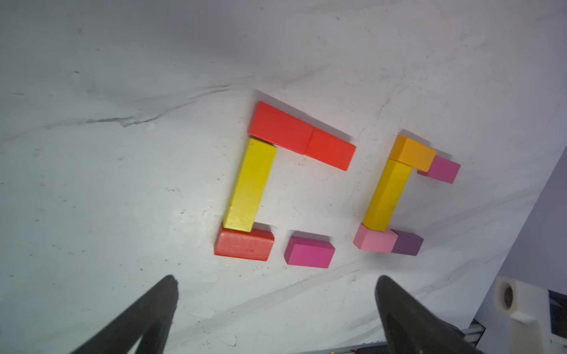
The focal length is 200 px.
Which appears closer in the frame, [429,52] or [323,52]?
[323,52]

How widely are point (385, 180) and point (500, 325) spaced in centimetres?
58.2

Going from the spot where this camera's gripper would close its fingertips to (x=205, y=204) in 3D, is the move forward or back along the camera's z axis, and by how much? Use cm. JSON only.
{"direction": "forward", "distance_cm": 10.9}

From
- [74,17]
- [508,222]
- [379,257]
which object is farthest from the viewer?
[508,222]

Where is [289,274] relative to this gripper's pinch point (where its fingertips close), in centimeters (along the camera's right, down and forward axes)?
(1.4, 7.3, 16.8)

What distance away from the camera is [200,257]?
0.217 m

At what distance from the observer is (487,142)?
1.042ft

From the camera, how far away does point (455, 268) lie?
1.273 feet

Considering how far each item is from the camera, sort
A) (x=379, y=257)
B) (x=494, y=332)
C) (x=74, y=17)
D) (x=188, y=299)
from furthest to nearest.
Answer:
(x=494, y=332) → (x=379, y=257) → (x=188, y=299) → (x=74, y=17)

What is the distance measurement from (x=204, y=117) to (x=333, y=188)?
0.164 meters

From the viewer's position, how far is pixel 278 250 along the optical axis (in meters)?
0.247

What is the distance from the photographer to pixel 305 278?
27.4cm

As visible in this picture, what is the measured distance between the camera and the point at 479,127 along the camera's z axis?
30.1 cm

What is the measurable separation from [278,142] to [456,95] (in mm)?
262

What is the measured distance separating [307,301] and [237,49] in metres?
0.306

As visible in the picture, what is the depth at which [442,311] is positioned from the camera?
0.420m

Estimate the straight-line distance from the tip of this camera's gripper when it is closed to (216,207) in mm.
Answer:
132

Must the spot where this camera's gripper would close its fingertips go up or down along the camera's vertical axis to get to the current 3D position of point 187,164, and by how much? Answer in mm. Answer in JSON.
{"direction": "up", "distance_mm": 59}

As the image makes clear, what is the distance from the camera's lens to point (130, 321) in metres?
0.067

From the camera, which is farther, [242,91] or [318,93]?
[318,93]

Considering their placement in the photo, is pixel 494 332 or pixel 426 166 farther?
pixel 494 332

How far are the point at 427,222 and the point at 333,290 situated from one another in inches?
7.30

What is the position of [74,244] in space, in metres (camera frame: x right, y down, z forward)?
(-0.183, 0.059, 0.178)

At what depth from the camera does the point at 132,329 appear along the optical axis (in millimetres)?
66

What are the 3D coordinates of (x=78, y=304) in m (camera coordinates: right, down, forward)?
(-0.194, 0.118, 0.192)

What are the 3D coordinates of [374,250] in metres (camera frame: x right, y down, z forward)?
(0.134, 0.100, 0.279)

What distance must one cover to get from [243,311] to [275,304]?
0.043 m
